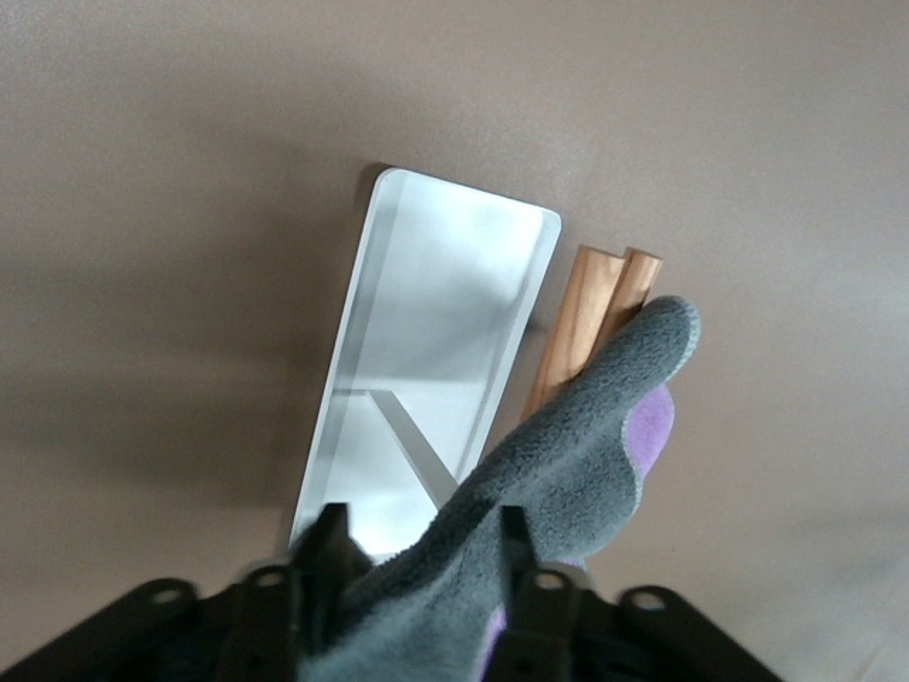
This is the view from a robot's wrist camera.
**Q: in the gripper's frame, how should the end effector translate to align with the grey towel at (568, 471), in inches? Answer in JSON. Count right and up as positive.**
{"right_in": 1.9, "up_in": 0.7}

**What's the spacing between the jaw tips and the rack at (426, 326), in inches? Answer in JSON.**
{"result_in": 6.1}

